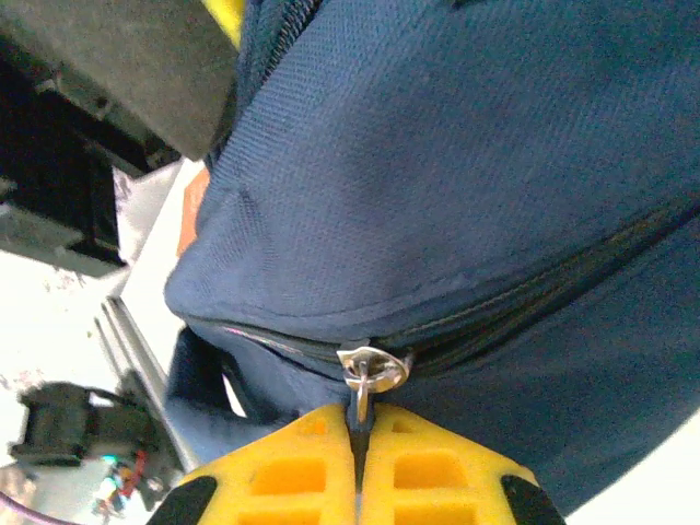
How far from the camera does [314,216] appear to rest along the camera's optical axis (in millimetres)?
76

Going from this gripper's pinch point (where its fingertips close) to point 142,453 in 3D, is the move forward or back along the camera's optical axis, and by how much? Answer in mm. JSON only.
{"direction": "forward", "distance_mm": 423}

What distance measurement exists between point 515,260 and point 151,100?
0.290ft

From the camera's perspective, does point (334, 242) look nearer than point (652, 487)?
Yes

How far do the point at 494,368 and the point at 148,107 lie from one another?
10.0 cm

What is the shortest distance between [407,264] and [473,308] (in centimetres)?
1.5

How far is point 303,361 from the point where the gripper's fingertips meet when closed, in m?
0.018

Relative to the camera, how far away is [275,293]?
0.087 metres

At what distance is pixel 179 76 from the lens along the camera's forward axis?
9.7 cm

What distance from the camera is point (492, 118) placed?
69mm

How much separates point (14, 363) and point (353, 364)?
85.5 centimetres

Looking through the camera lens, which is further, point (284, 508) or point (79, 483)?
point (79, 483)

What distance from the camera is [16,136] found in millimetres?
92

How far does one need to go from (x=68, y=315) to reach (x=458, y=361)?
0.825 metres

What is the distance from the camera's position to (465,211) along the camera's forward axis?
0.248 feet

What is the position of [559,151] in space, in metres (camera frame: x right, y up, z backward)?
(0.035, 0.019, -0.071)

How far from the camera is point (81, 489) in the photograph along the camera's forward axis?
608mm

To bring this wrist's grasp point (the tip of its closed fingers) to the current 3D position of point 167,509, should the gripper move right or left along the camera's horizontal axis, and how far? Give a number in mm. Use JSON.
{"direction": "left", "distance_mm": 25}

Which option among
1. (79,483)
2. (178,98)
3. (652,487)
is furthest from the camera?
(79,483)

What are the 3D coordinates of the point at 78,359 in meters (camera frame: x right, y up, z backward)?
(-0.486, -0.165, -0.762)

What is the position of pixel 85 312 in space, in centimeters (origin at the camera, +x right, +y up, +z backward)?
(-46.5, -7.9, -75.1)

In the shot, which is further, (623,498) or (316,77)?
(623,498)

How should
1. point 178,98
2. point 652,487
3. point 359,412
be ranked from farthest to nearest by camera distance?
point 652,487 > point 178,98 > point 359,412

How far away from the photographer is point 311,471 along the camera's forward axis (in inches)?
2.78

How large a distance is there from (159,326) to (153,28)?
1.876ft

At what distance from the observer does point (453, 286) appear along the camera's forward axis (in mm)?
79

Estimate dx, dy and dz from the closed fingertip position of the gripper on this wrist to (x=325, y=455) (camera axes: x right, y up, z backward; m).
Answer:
(-0.005, 0.005, 0.024)
